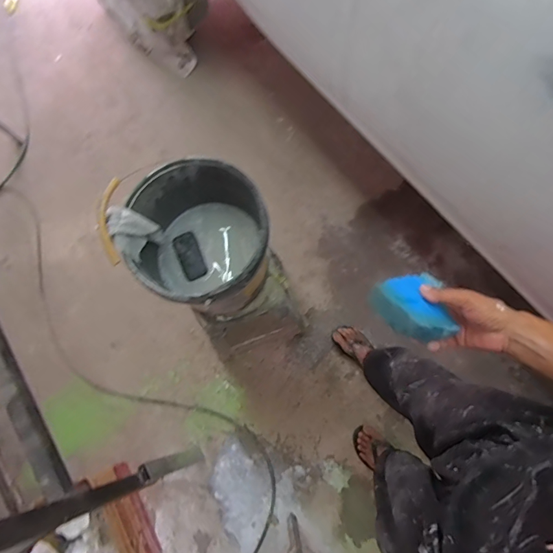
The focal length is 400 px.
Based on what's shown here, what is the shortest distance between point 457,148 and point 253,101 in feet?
4.021

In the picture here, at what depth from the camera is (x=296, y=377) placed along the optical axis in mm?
1437

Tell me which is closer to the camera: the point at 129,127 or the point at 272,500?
the point at 272,500

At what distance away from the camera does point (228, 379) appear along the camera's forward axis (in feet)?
4.751

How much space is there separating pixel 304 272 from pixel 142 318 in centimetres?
65.4

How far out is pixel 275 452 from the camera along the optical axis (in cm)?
138.5

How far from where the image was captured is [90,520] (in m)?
1.169

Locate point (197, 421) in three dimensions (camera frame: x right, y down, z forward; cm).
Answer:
(-28.4, 51.9, 142.0)

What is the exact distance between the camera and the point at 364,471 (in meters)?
1.344

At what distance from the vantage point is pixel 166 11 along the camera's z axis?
4.893 feet

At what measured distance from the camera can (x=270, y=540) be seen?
128.4 centimetres

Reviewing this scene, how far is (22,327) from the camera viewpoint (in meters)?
1.466

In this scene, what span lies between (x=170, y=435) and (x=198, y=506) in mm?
251

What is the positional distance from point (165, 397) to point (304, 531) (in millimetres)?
657

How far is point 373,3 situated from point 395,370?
836 mm

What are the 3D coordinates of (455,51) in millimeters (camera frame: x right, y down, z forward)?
(281, -354, 623)

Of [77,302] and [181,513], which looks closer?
[181,513]

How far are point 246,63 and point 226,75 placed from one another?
10.8 centimetres

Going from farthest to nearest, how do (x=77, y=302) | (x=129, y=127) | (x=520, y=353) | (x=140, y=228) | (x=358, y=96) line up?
(x=129, y=127) > (x=77, y=302) > (x=358, y=96) > (x=140, y=228) > (x=520, y=353)

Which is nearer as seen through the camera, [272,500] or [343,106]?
[343,106]

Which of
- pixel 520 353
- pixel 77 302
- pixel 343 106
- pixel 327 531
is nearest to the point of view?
pixel 520 353

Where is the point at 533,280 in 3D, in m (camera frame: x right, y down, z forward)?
(0.547, 0.009, 0.841)

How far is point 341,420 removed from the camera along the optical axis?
140.4 centimetres
